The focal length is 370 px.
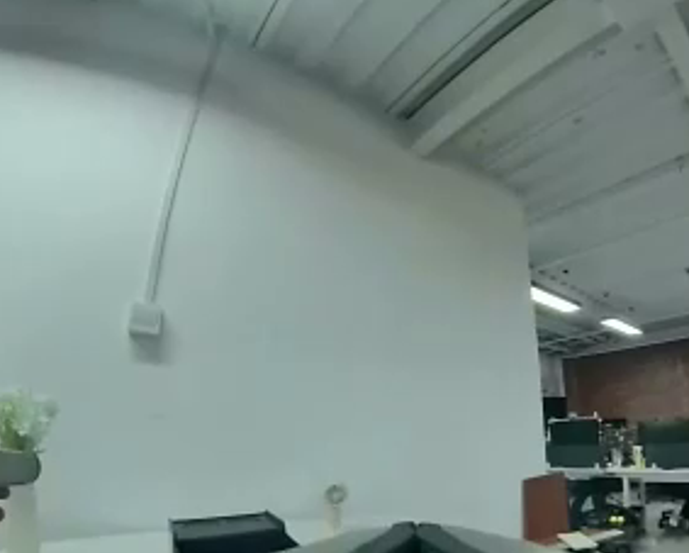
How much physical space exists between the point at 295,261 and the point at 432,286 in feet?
2.278

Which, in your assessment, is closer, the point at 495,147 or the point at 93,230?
the point at 93,230

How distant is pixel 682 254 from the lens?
291.8 cm

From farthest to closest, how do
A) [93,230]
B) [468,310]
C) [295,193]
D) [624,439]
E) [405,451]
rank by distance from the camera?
1. [624,439]
2. [468,310]
3. [295,193]
4. [405,451]
5. [93,230]

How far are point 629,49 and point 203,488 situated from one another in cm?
251.1

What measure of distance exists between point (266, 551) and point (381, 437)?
2.398 ft

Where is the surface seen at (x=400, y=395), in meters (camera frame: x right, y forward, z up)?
(0.221, 1.429, -0.483)

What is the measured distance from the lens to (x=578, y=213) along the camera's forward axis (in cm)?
265.1

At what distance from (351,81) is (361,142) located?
351 millimetres

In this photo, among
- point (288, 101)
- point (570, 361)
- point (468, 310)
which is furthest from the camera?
point (570, 361)

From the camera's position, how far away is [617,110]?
172.6cm

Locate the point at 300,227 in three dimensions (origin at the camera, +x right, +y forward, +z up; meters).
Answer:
(-0.170, 1.462, 0.189)

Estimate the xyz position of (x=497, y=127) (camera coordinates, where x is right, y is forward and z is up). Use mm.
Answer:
(868, 2049, 912)

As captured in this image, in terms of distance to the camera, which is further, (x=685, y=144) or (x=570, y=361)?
(x=570, y=361)

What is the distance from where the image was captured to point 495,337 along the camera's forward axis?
1.888 m

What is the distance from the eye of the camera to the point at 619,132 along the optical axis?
1858 millimetres

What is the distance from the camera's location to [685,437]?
8.076ft

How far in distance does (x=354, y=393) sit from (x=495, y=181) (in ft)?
6.052

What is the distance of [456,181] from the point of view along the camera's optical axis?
7.056ft

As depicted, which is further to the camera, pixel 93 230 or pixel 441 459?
pixel 441 459

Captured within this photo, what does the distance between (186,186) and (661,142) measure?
2619 mm

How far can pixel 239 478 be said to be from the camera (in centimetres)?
102.6

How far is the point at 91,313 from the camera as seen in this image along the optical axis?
1002mm
